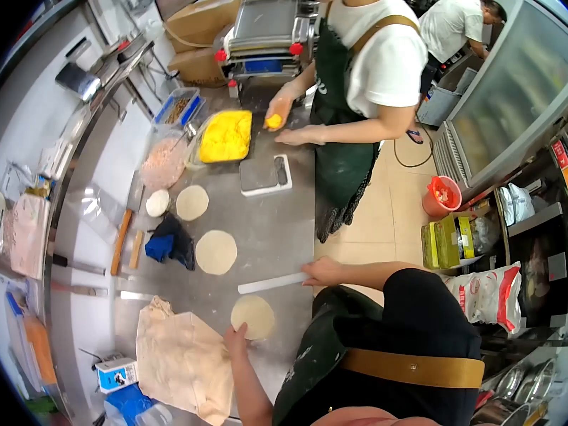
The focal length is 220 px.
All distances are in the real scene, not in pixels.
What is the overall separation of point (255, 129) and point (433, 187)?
1221mm

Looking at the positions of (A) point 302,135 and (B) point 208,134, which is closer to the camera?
(A) point 302,135

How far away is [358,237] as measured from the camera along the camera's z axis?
1429 mm

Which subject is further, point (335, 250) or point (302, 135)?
point (335, 250)

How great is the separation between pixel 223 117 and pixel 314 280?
69.7 centimetres

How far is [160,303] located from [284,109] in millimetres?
796

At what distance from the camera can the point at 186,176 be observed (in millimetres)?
783

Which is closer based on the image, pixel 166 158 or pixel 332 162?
pixel 332 162

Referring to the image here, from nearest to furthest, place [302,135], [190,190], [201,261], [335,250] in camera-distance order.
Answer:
1. [302,135]
2. [201,261]
3. [190,190]
4. [335,250]

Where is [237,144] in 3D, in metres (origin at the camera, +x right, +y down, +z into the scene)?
(-0.180, -0.263, 0.797)

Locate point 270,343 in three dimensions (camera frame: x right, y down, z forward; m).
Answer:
(-0.046, 0.391, 0.571)

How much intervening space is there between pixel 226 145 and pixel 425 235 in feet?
4.60

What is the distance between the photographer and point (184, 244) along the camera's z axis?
0.69 metres

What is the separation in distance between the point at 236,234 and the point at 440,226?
1291 mm

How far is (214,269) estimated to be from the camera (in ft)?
2.17

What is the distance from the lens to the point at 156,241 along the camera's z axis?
69.3cm

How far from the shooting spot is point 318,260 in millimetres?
575

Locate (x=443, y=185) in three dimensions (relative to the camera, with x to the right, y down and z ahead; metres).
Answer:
(1.194, -0.213, 1.320)

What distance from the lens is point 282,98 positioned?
666 millimetres

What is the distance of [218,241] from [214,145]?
37.1cm

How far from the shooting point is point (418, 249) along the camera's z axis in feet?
4.38

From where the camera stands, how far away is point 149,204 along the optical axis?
70.2 cm

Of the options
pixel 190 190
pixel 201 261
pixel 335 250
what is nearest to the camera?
pixel 201 261
